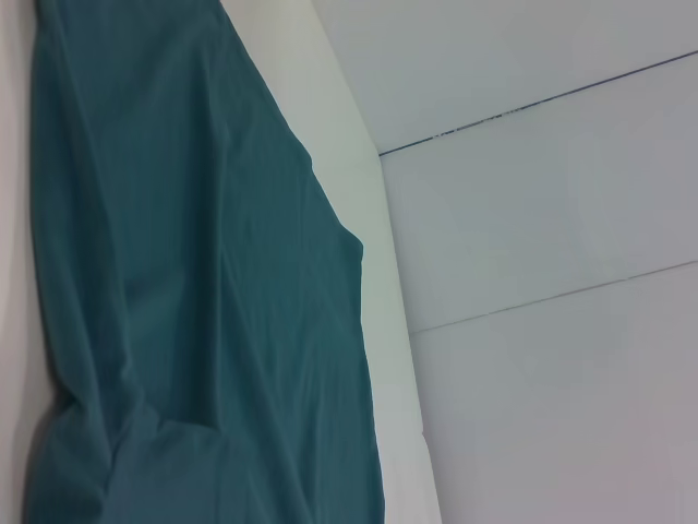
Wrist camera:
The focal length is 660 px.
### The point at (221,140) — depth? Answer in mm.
455 mm

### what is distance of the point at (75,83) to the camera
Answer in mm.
303 mm

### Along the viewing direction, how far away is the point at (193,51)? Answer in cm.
47.6 cm

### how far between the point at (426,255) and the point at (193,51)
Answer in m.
0.736 m

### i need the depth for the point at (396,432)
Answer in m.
0.791 m

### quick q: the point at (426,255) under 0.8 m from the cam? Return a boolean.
false

